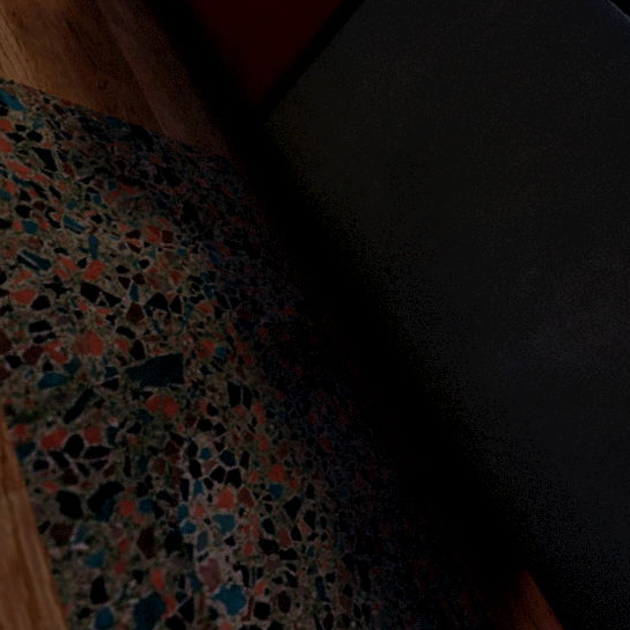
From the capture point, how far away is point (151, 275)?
18.0 inches

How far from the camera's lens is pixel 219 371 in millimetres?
459

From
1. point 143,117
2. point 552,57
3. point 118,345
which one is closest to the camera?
point 118,345

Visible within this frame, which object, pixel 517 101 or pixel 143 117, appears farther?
pixel 143 117

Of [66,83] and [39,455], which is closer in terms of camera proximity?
[39,455]

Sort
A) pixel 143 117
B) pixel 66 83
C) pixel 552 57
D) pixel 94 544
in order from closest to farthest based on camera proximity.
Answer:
1. pixel 94 544
2. pixel 552 57
3. pixel 66 83
4. pixel 143 117

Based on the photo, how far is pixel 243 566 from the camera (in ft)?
1.17

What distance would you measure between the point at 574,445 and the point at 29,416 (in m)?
0.61

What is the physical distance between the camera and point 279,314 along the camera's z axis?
24.3 inches

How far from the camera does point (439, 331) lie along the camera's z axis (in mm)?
570

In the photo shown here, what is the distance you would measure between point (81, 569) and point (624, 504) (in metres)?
0.59

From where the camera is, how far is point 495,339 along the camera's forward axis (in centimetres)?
53

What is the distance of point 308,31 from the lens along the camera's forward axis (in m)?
0.64

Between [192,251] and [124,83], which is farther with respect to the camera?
[124,83]

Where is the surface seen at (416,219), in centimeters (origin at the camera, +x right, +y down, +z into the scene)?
(15, -15, 57)

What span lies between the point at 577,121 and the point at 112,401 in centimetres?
61

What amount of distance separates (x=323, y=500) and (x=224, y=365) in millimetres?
212

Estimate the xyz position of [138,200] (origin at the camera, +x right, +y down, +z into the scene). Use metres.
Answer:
(-0.25, -0.16, 0.51)

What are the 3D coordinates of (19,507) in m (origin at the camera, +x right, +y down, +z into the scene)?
(-0.21, 0.14, 0.26)

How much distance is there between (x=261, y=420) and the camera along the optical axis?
0.47m

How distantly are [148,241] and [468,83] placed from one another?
19.3 inches

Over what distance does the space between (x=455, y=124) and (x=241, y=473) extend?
54cm

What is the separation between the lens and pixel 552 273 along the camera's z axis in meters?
0.49
